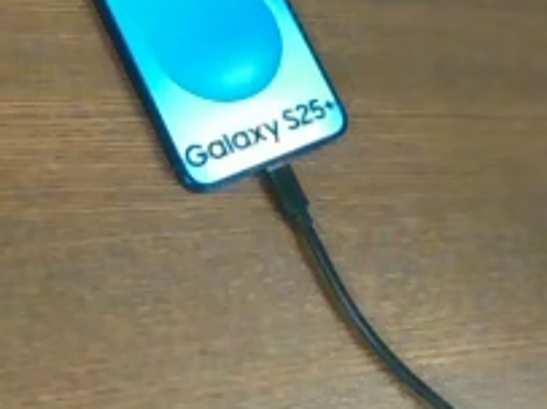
### Which one's further back, pixel <357, 6> or pixel <28, 165>?
pixel <357, 6>

### the camera and pixel <60, 71> more than 55 centimetres apart? Reply YES or NO.
NO

### What is the direct line distance between pixel <127, 63> and pixel <357, 6>?
11.1 centimetres

### What's the distance to pixel <343, 63> from the camera position?
37.0 centimetres

### How far back from the lens is pixel <127, 63>?
32.7 centimetres

### I want to know how far pixel <60, 71> is from pixel <28, 165>.
3.9 centimetres

